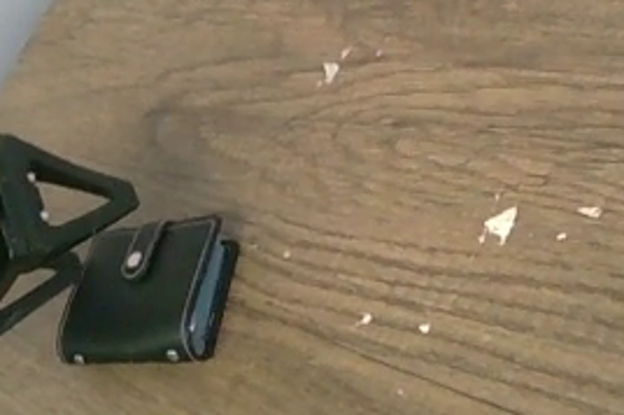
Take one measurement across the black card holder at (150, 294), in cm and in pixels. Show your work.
Physical size ~ 7.9 cm
Edge pixels: (147, 224), (147, 362)
Size in the image = 362 - 224 = 138 px
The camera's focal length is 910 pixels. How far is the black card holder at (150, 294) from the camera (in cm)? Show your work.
Depth = focal length * physical size / size in the image = 910 * 7.9 / 138 = 52.1 cm
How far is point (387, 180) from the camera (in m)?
0.466
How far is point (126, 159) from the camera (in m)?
0.596
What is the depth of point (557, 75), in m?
0.439
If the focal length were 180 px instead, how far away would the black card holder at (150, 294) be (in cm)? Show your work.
Depth = focal length * physical size / size in the image = 180 * 7.9 / 138 = 10.3 cm
